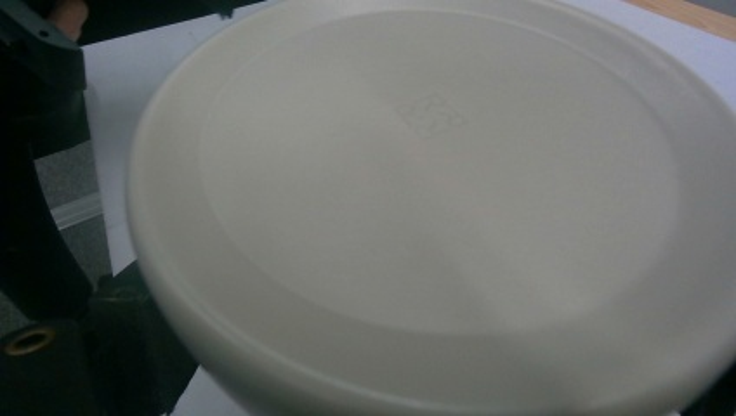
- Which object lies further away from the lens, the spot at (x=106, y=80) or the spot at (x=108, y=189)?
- the spot at (x=106, y=80)
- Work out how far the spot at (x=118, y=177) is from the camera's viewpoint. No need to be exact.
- approximately 25 cm
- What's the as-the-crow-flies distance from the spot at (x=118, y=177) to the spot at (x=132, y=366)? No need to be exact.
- approximately 23 cm
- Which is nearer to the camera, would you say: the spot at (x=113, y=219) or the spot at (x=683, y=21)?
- the spot at (x=113, y=219)
